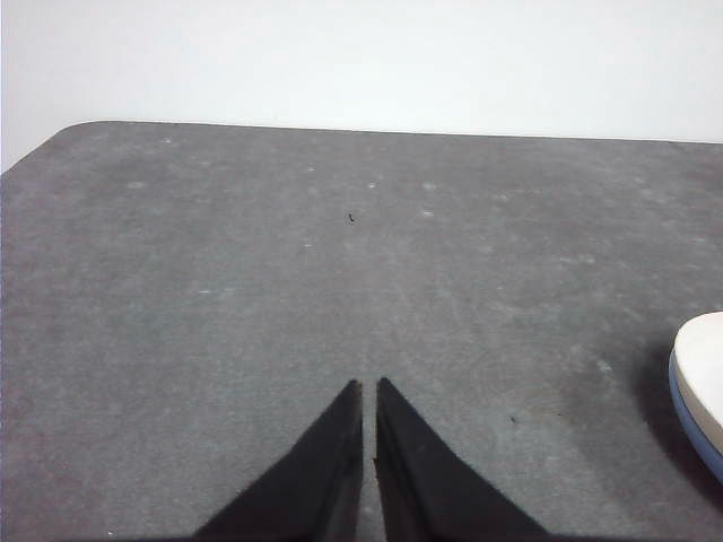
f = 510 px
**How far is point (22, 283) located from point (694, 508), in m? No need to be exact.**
roughly 0.42 metres

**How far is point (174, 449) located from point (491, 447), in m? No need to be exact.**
roughly 0.16 metres

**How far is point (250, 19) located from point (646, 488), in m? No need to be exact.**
roughly 0.63 metres

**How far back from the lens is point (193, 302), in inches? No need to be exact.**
It's roughly 14 inches from the lens.

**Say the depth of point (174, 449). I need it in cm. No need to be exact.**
Depth: 25 centimetres.

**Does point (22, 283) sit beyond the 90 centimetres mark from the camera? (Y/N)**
N

